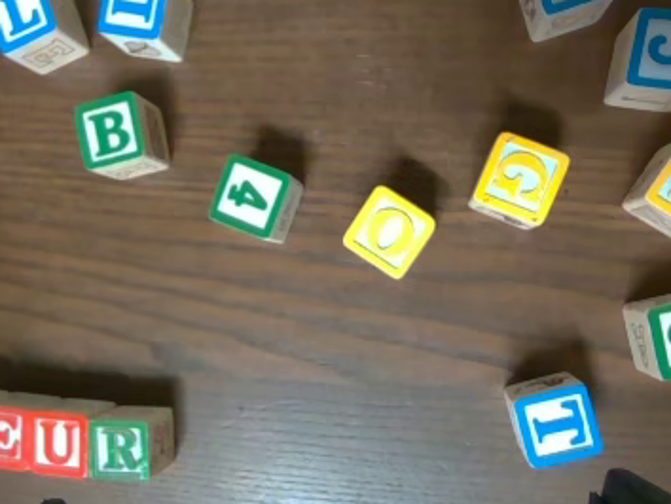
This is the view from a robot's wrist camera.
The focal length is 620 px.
If the green-R wooden cube at 256,201 is dragged toward the yellow cube at 391,230, which side of the green-R wooden cube at 256,201 leads, right or left? right
If the green-R wooden cube at 256,201 and the blue-lettered cube at 550,410 swapped places, which one would move rightward in the picture, the green-R wooden cube at 256,201 or the blue-lettered cube at 550,410? the green-R wooden cube
